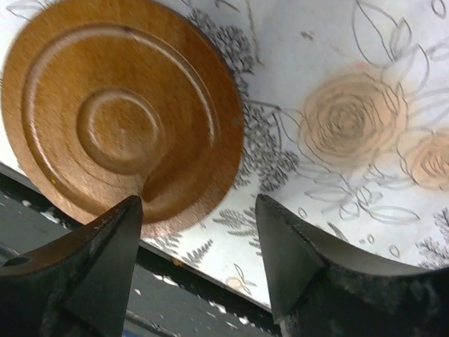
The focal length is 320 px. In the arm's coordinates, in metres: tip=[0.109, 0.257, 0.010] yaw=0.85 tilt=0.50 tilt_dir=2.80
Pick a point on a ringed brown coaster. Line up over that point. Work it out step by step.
Ringed brown coaster: pixel (121, 100)
Spot straight below the gripper: (199, 200)
Gap right in the picture: about -0.034 m
Gap up in the picture: about 0.046 m
Picture right, in the arm's axes = (cos(yaw), sin(yaw)) = (cos(0.85), sin(0.85)) = (0.660, 0.751)
Picture up, in the arm's axes = (-sin(yaw), cos(yaw)) = (-0.751, 0.660)
Move = gap right * picture right + gap up * picture up = -0.034 * (0.660, 0.751) + 0.046 * (-0.751, 0.660) = (-0.057, 0.005) m
New position = tip + move = (0.109, 0.257) + (-0.057, 0.005) = (0.052, 0.262) m
Length of the move = sqrt((-0.057)^2 + 0.005^2) = 0.057 m
Lined up before moving (within 0.02 m)? 0.057 >= 0.02, so no
